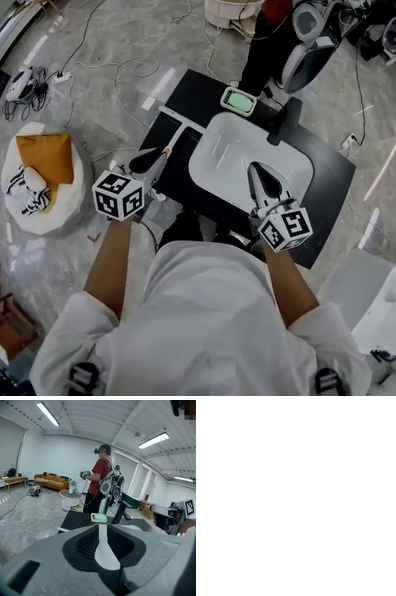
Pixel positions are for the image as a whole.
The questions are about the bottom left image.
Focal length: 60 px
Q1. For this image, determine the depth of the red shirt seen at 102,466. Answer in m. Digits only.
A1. 0.75

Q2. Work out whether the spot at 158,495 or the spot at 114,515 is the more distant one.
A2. spot at 158,495

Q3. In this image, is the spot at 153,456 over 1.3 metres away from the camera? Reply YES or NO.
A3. YES

